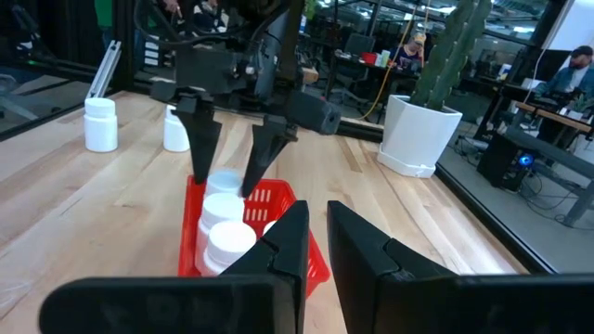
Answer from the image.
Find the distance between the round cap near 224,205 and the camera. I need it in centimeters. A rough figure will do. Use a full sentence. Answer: The camera sees the round cap near 224,205 at a depth of 26 cm.
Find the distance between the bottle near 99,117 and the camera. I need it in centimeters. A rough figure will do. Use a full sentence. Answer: The camera sees the bottle near 99,117 at a depth of 42 cm.
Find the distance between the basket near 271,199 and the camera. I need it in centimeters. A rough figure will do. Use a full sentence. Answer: The camera sees the basket near 271,199 at a depth of 36 cm.
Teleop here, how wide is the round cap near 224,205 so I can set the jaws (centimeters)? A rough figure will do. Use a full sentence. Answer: The round cap near 224,205 measures 4 cm across.
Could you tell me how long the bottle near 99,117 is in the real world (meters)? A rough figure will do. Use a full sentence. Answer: Lengthwise, the bottle near 99,117 comes in at around 0.08 m.
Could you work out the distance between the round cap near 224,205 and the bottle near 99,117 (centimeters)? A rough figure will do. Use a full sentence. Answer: Measured in 3D, the distance from the round cap near 224,205 to the bottle near 99,117 is 28 cm.
